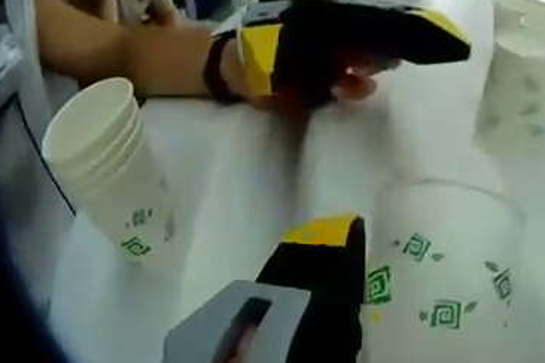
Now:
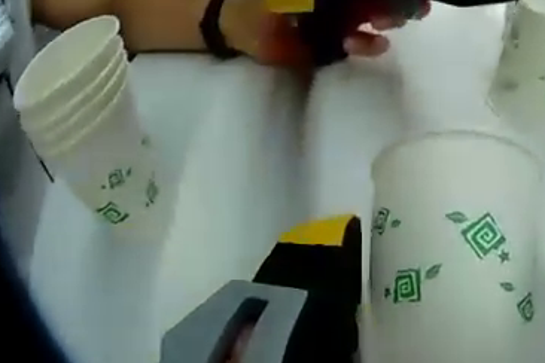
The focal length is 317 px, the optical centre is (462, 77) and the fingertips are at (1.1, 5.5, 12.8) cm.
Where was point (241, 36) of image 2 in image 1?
[241, 83]
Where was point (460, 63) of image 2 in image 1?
[448, 96]
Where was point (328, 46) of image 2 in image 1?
[317, 93]
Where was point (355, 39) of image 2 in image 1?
[341, 86]
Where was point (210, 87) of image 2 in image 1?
[215, 130]
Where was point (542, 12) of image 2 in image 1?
[515, 52]
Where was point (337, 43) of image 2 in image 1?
[325, 90]
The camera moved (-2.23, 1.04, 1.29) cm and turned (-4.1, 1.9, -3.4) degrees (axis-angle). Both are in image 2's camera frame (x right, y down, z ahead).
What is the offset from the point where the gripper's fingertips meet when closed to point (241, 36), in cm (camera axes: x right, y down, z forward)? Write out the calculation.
In image 1: (241, 83)
Lens distortion: too large to triangulate
Depth: about 22.9 cm
Right of the camera: about -19.5 cm
Down from the camera: about -3.7 cm
From the fingertips = (right, down, depth) - fingertips = (-19.5, -3.7, 22.9) - (1.1, 5.5, 12.8) = (-20.6, -9.2, 10.1) cm
If I closed now, would that point be between the fingertips? no
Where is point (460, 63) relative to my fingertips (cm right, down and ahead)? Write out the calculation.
In image 1: (448, 96)
Lens distortion: small
Without the rotation = (448, 96) rotated by (4.1, -1.9, 3.4) degrees = (437, 72)
Shift in x = 437 - 460 = -23 px
Pixels from centre = 437 - 462 = -25 px
Depth = (focal length * move right - pixels from centre * move ahead) / shift = (317 * (-2.23) - (-25) * 1.29) / (-23) = (-706.91 - (-32.25)) / (-23) = -674.66 / (-23) = 29.3 cm
Right of the camera = (x - centre x) * depth / focal length = (460 - 462) * 29.3 / 317 = -0.2 cm
Down from the camera = (y - centre y) * depth / focal length = (63 - 77) * 29.3 / 317 = -1.3 cm
From the fingertips = (right, down, depth) - fingertips = (-0.2, -1.3, 29.3) - (1.1, 5.5, 12.8) = (-1.3, -6.8, 16.5) cm
If I closed now, would that point be between the fingertips? no
